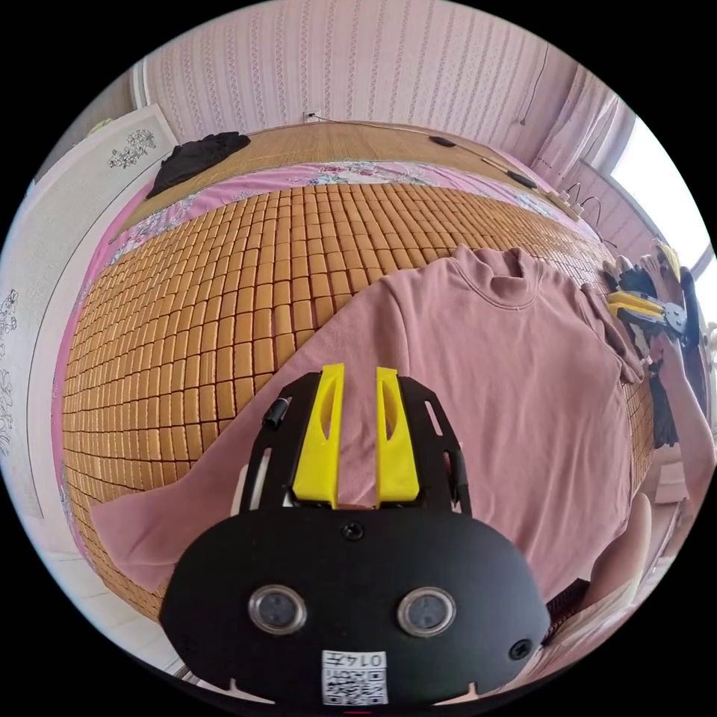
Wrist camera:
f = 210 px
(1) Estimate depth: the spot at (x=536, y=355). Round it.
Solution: about 9 in
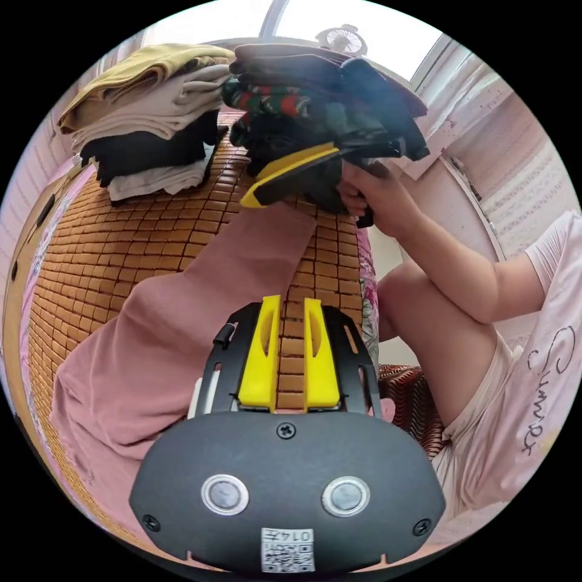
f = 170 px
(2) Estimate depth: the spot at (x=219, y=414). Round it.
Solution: about 2 in
